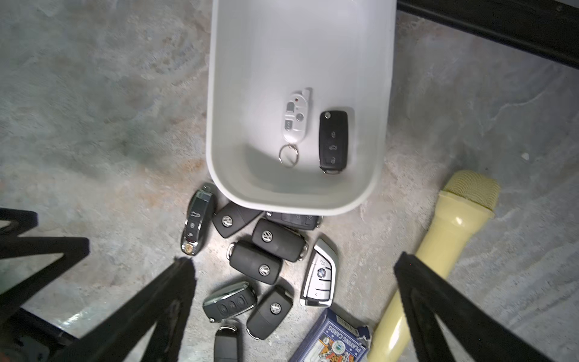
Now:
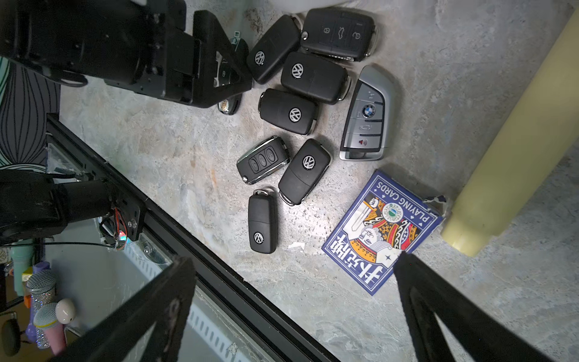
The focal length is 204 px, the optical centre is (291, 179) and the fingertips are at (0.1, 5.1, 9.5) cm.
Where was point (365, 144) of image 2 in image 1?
[319, 296]
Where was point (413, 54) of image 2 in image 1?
[348, 233]
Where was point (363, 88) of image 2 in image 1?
[317, 256]
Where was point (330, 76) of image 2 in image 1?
[294, 245]
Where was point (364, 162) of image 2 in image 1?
[317, 306]
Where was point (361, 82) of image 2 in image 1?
[316, 251]
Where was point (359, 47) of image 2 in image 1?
[312, 223]
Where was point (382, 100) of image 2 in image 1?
[330, 266]
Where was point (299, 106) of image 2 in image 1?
[268, 264]
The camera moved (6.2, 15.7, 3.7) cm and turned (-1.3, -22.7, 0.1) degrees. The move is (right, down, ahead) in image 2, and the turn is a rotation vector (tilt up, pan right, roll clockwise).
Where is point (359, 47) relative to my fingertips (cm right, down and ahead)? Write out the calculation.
In image 1: (312, 223)
Lens distortion: small
Without the rotation = (312, 223) rotated by (1.3, 22.7, -0.1) degrees = (402, 223)
Shift in y = 223 - 47 = 176 px
Pixels from centre = 223 - 179 = 44 px
Depth = (focal length * move down - pixels from centre * move ahead) / shift = (204 * 15.7 - 44 * 3.7) / 176 = (3202.8 - 162.8) / 176 = 3040 / 176 = 17.3 cm
Right of the camera ~ 5.7 cm
Down from the camera ~ -10.4 cm
From the fingertips = (right, down, depth) - fingertips = (5.7, -10.4, 17.3) - (0.1, 5.1, 9.5) = (5.6, -15.5, 7.8) cm
Between the fingers? no
